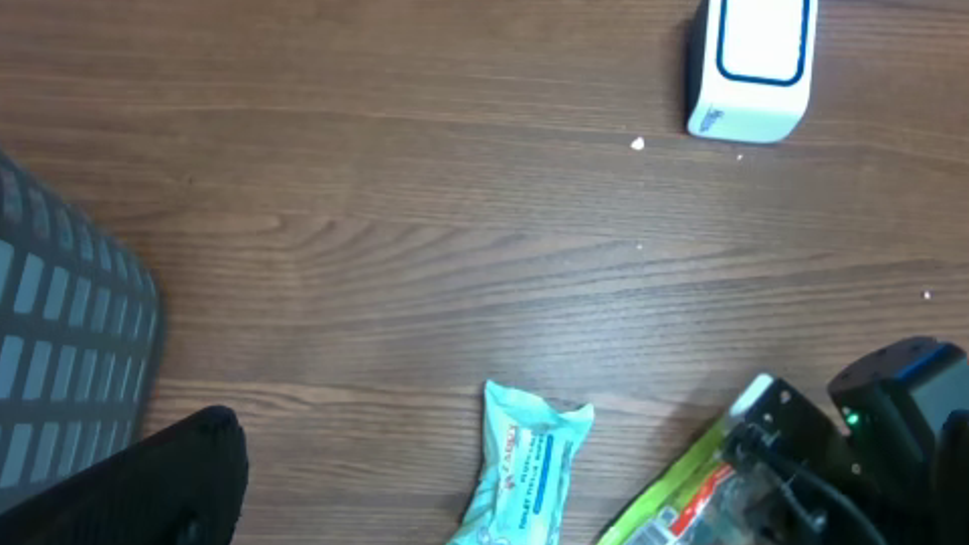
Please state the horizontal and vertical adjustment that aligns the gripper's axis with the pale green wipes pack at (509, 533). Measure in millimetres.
Go 46 millimetres to the left and 297 millimetres down.
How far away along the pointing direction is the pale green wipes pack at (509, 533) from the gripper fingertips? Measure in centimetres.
Around 21.6 centimetres forward.
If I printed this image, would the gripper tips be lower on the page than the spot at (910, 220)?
Yes.
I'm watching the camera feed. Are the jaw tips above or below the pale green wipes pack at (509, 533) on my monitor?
The jaw tips appear above the pale green wipes pack at (509, 533) in the camera image.
